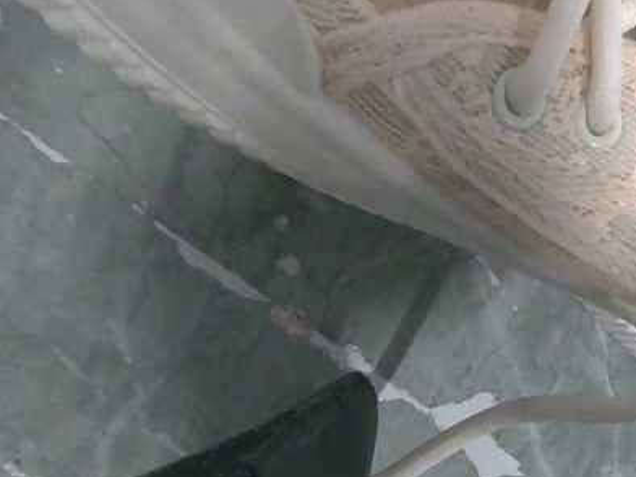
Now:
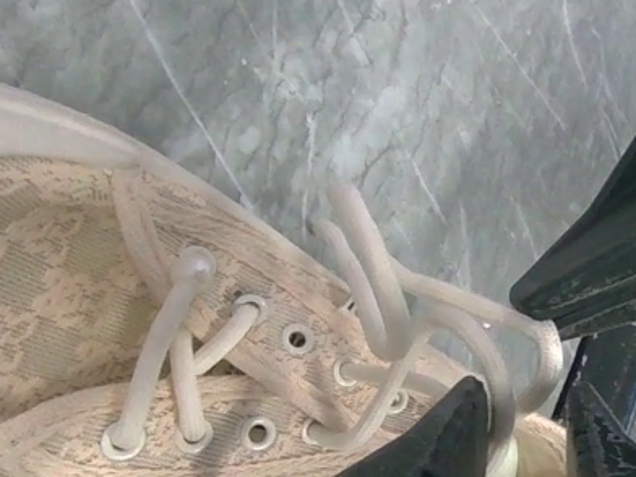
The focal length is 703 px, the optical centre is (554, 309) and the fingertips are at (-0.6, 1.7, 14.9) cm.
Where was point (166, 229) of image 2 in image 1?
out of view
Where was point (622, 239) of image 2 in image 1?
out of view
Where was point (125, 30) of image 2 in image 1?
out of view
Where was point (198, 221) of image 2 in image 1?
out of view
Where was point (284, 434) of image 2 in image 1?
out of view
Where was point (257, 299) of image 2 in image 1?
out of view
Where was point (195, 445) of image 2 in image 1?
[598, 137]
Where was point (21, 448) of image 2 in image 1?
[407, 61]
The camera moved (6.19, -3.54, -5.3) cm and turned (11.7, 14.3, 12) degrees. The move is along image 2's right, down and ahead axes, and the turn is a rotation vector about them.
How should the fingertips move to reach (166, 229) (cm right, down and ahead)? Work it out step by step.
In image 1: out of view, so can't triangulate
Depth ≈ 16.7 cm
Right of the camera = (x - centre x) * depth / focal length = (166 - 554) * 16.7 / 703 = -9.2 cm
Down from the camera = (y - centre y) * depth / focal length = (229 - 309) * 16.7 / 703 = -1.9 cm
Offset = (right, down, depth) - fingertips = (-9.2, -1.9, 16.7) - (-0.6, 1.7, 14.9) = (-8.6, -3.6, 1.8) cm
Would closing now pinch that exact spot? no
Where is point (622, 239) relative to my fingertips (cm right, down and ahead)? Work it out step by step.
In image 1: out of view, so can't triangulate
Depth ≈ 14.4 cm
Right of the camera = (x - centre x) * depth / focal length = (622 - 554) * 14.4 / 703 = 1.4 cm
Down from the camera = (y - centre y) * depth / focal length = (239 - 309) * 14.4 / 703 = -1.4 cm
Offset = (right, down, depth) - fingertips = (1.4, -1.4, 14.4) - (-0.6, 1.7, 14.9) = (2.0, -3.1, -0.5) cm
Would closing now pinch that exact spot? no
